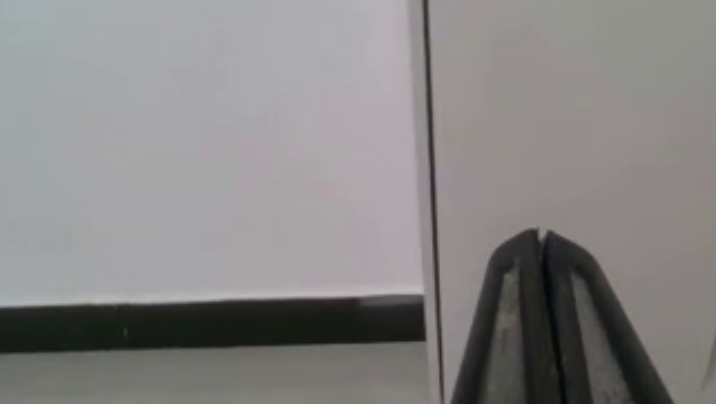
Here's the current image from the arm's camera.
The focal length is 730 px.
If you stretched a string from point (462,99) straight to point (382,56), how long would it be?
248 millimeters.
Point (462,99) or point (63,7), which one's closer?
Point (462,99).
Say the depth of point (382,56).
661 millimeters.
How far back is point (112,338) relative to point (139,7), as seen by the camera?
150 millimeters.
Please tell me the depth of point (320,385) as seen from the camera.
757 millimeters.
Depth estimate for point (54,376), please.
805 millimeters.
